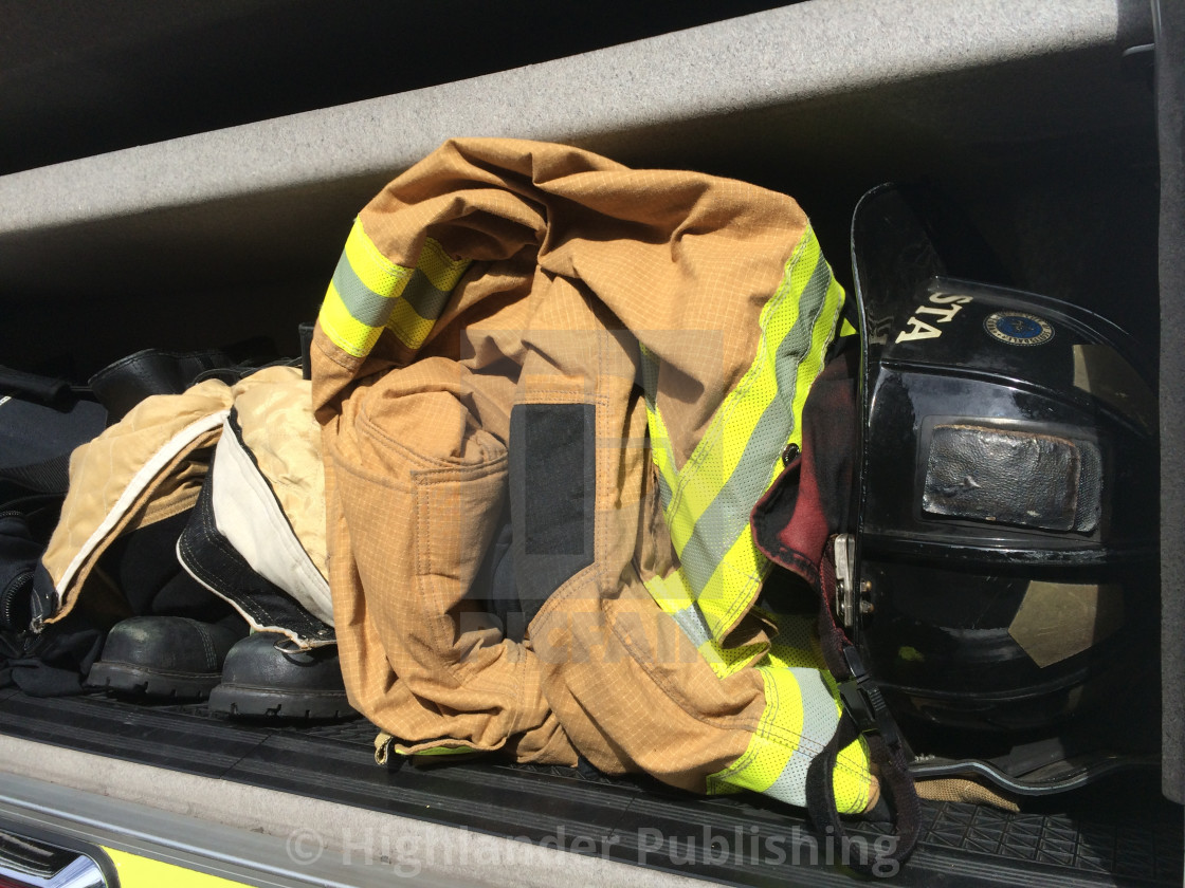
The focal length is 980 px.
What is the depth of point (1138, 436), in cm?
59.4
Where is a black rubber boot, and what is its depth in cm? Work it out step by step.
Pixel: (164, 658)
Opposite edges: (90, 668), (242, 636)
Apparent size = √((242 - 90)² + (668 - 636)²) = 155 px
Actual size ≈ 13.2 cm
Distance from the camera = focal length × actual size / apparent size = 980 × 13.2 / 155 = 83.5 cm
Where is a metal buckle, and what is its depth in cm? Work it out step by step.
Pixel: (845, 579)
Opposite edges: (845, 534), (846, 628)
Apparent size = √((846 - 845)² + (628 - 534)²) = 94 px
Actual size ≈ 6.1 cm
Distance from the camera = focal length × actual size / apparent size = 980 × 6.1 / 94 = 63.6 cm
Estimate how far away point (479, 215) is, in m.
0.723
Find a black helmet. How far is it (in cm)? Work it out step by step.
Pixel: (994, 494)
Opposite edges: (927, 190), (1036, 740)
Apparent size = √((1036 - 927)² + (740 - 190)²) = 561 px
Actual size ≈ 34.9 cm
Distance from the camera = focal length × actual size / apparent size = 980 × 34.9 / 561 = 61.0 cm
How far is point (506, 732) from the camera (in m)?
0.733
